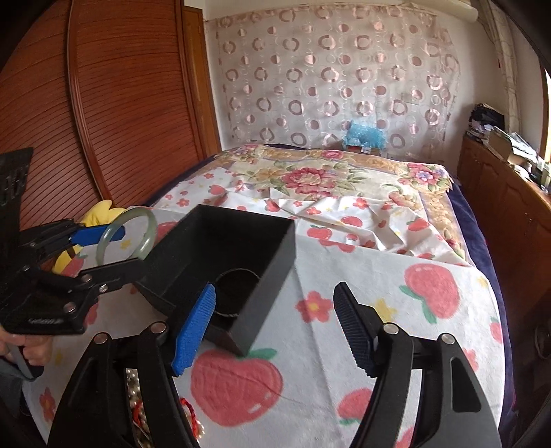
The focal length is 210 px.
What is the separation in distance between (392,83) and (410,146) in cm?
58.4

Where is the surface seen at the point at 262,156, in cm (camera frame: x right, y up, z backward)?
(-7.4, 46.4, -125.3)

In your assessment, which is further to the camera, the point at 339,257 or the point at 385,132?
the point at 385,132

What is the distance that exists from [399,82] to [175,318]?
6.647ft

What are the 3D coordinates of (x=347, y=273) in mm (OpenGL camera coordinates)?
(80, -45, -220)

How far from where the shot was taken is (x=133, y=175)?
829 mm

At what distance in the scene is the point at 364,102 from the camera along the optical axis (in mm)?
1481

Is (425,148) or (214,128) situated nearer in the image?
(425,148)

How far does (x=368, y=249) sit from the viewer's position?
24.3 centimetres

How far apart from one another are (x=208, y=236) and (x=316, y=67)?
1881mm

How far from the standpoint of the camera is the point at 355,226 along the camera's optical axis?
27.14 inches

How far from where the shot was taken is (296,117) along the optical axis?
70.12 inches

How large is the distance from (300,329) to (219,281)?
98 millimetres

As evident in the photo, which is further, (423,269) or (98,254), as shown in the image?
(423,269)

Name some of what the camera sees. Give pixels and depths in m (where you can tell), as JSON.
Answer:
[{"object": "box", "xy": [276, 255], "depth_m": 0.173}, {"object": "bangle", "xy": [107, 238]}, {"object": "wooden wardrobe", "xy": [114, 103], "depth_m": 0.604}, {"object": "red cord", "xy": [193, 417]}]

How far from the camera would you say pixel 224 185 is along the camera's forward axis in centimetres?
97.2

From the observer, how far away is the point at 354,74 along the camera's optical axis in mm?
1335

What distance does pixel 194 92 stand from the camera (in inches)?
40.74
